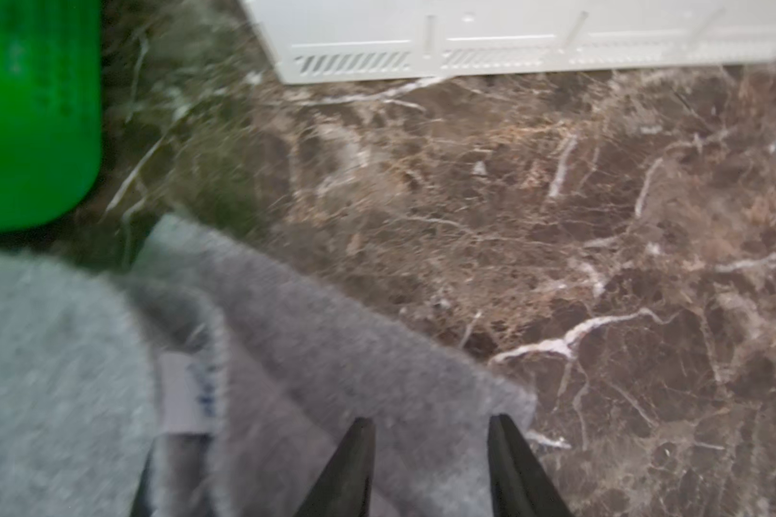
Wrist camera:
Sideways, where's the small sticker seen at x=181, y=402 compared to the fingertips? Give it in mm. 92 mm to the left
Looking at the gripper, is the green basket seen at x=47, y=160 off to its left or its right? left
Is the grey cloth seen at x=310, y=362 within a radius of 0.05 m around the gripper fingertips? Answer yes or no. no
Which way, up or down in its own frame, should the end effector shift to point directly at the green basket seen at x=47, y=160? up
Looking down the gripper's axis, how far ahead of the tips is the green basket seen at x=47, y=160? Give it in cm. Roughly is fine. approx. 7 cm
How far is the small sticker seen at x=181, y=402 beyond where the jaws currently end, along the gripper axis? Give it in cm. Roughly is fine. approx. 2 cm
